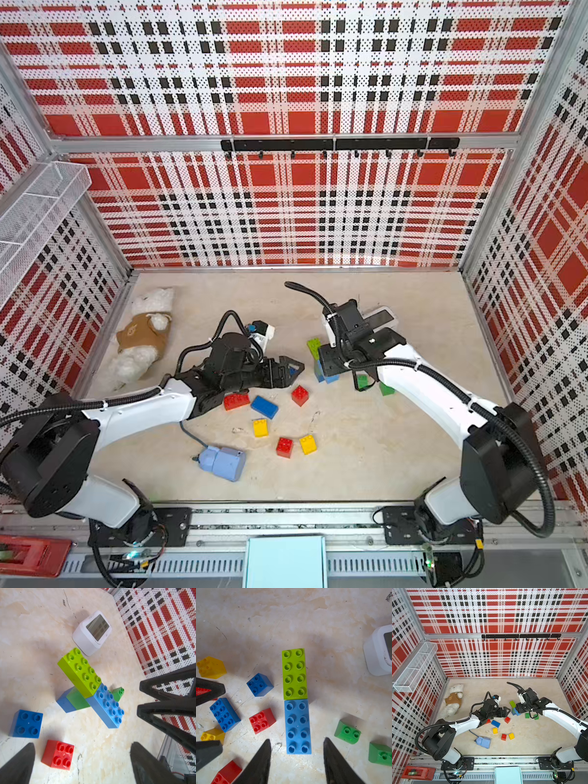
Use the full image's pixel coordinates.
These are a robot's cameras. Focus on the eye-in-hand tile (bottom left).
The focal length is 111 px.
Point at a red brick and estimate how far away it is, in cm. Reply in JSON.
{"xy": [57, 755], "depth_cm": 15.9}
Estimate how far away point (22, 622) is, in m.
0.223
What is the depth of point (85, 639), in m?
0.283
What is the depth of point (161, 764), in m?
0.071
